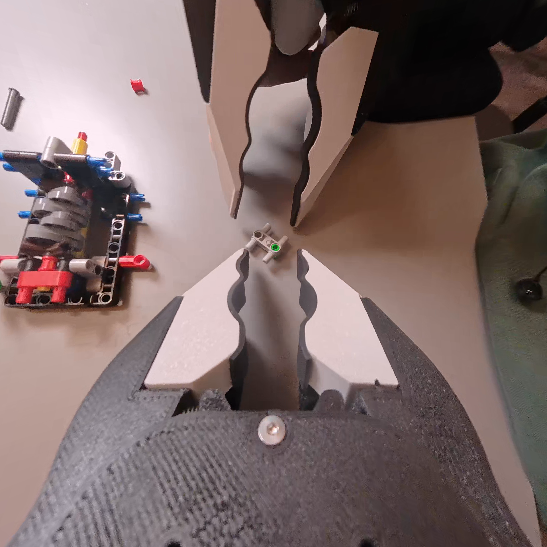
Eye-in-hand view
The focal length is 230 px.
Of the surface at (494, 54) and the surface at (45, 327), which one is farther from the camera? surface at (494, 54)
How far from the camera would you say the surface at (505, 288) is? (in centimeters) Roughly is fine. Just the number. 17
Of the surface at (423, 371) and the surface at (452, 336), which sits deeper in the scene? surface at (452, 336)
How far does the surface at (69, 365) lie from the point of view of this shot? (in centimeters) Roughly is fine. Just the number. 13
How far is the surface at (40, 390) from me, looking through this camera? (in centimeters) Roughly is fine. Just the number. 13
